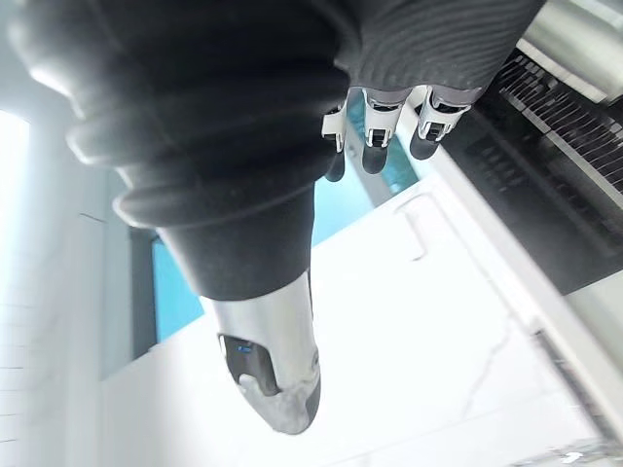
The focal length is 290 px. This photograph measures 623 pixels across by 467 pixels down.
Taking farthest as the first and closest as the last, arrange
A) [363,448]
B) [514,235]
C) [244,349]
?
[363,448] > [514,235] > [244,349]

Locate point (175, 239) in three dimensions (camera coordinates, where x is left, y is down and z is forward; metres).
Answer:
(0.026, -0.001, 0.060)

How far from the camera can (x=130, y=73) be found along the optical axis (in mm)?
46

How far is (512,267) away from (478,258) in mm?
100

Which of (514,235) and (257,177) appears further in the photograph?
(514,235)

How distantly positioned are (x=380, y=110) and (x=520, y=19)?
0.090m

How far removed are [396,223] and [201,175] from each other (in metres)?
1.025

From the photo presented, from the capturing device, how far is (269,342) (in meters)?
0.068

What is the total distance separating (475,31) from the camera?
65mm

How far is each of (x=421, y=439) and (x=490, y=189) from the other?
2.252 feet

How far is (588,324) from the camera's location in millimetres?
518

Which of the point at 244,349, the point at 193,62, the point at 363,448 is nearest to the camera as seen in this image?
the point at 193,62

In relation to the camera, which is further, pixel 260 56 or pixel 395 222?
pixel 395 222

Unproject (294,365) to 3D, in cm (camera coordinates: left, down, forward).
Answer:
(0.2, 3.0, 7.3)

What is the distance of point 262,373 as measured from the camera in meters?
0.071

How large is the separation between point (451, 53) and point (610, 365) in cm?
66.4

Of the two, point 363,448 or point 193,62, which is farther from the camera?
point 363,448

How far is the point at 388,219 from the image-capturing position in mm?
1043

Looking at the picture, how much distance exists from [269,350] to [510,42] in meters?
0.096

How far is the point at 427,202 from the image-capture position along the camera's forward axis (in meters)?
0.799

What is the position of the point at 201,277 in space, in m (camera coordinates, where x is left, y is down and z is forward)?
(0.022, 0.007, 0.062)

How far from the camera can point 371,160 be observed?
185 mm

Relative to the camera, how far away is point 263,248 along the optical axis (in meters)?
0.061
